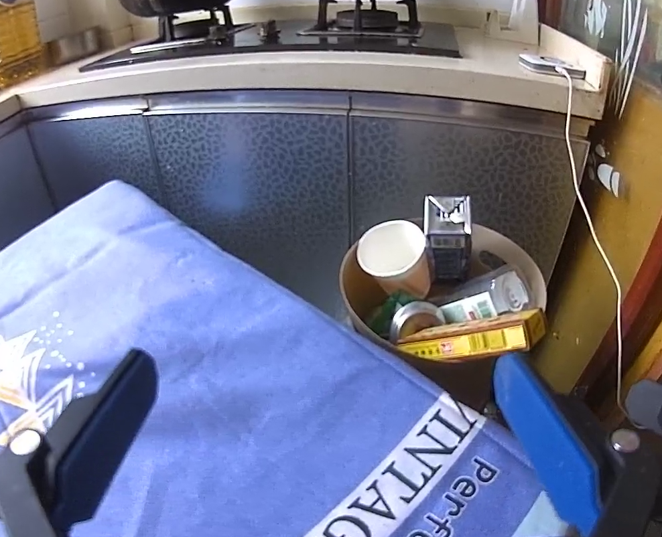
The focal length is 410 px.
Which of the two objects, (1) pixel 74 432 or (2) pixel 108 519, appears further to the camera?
(2) pixel 108 519

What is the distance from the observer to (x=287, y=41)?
2.050ft

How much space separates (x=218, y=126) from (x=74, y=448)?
0.650m

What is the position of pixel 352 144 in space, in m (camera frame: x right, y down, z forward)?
(0.034, -0.189, 0.609)

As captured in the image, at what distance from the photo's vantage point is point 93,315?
30.8cm

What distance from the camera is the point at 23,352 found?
0.272m

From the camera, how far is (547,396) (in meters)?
0.087

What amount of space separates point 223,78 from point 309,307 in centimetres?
43.1

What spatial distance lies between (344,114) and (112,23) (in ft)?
3.125

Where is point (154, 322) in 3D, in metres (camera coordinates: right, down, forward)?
(-0.138, 0.044, 0.302)

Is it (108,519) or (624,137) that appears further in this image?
(624,137)

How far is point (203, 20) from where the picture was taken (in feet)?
2.570

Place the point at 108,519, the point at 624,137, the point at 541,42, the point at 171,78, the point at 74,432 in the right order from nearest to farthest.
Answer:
1. the point at 74,432
2. the point at 108,519
3. the point at 624,137
4. the point at 171,78
5. the point at 541,42

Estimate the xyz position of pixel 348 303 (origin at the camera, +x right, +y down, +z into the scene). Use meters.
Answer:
(0.016, 0.032, 0.380)

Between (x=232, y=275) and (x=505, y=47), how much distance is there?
653 mm

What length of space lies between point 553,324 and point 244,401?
2.067 ft

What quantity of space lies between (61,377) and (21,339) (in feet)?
0.245

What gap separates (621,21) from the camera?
399 mm

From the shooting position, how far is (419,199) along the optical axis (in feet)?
2.106

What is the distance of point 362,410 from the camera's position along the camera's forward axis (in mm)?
260

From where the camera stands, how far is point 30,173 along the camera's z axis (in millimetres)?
776

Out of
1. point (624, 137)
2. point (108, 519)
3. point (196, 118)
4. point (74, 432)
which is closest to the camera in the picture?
point (74, 432)
